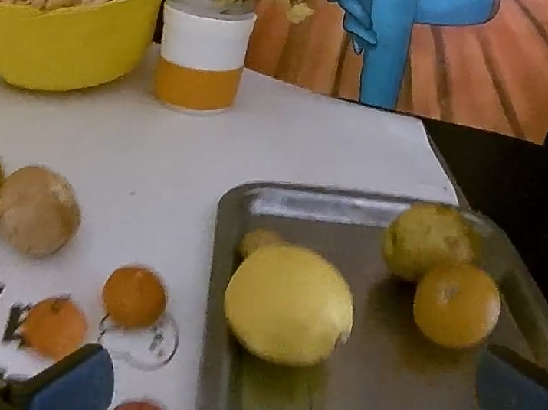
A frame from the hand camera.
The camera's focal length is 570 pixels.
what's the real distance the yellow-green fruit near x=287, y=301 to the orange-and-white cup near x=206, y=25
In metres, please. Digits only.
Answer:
0.296
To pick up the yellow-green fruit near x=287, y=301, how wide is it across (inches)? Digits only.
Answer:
2.4
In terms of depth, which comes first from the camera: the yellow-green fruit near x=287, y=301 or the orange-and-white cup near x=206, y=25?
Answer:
yellow-green fruit
